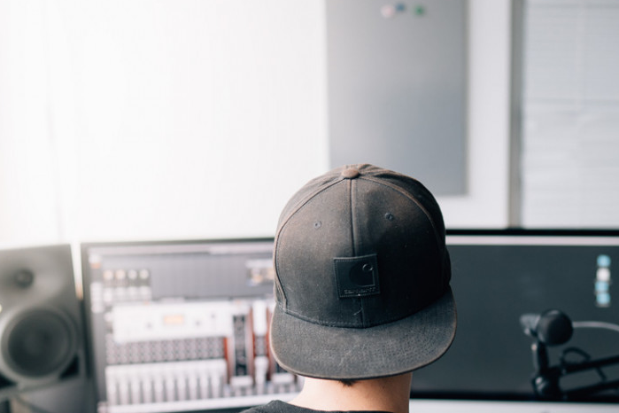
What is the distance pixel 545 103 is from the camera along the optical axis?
199cm

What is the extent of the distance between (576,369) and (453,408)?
1.47ft

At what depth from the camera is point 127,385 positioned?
1377 millimetres

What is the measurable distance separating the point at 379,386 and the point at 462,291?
2.05ft

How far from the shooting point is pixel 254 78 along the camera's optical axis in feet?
6.32

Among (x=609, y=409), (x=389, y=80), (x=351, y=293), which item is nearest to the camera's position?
(x=351, y=293)

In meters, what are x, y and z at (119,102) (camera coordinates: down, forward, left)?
(-0.33, 1.92, 0.60)

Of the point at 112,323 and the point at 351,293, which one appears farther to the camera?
the point at 112,323

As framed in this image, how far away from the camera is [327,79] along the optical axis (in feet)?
6.31

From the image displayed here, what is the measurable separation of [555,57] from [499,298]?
111 cm

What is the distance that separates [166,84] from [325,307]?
1.38m

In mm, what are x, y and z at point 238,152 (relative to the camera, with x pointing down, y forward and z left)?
(-174, 1938, 228)

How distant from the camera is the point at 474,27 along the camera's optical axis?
6.36 ft

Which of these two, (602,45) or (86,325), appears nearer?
(86,325)

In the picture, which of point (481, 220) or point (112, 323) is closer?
point (112, 323)

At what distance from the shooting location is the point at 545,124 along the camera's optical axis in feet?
6.55

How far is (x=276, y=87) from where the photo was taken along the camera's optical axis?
1.93 meters

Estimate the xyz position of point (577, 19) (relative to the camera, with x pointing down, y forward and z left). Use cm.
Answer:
(-65, 196, -94)

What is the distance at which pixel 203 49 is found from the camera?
6.29 ft

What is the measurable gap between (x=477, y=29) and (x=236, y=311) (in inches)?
49.6

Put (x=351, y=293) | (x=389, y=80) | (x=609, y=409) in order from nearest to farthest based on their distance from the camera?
1. (x=351, y=293)
2. (x=609, y=409)
3. (x=389, y=80)

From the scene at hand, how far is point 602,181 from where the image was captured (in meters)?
2.01

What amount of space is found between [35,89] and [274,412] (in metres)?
1.53
